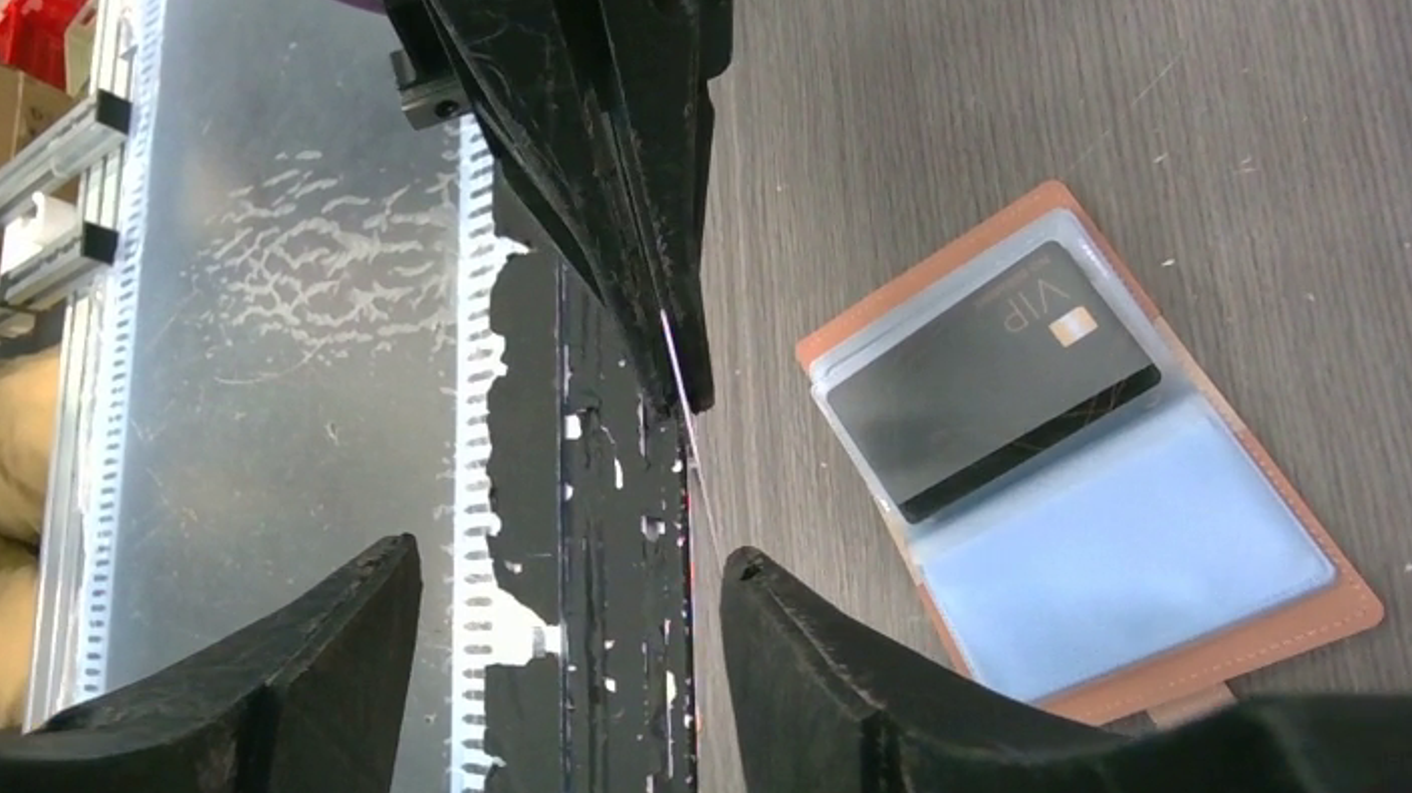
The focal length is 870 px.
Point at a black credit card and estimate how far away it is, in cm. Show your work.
Position in the image: (997, 380)
Endpoints: (940, 311), (1036, 453)
Size in the image = √((1036 - 940)² + (453 - 311)²) = 171 px
Physical size ≈ 5.4 cm
Distance = focal length · physical size / size in the image = 870 · 5.4 / 171 = 27.5 cm
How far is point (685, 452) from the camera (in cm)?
35.8
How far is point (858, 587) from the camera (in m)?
0.308
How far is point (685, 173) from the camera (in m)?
0.158
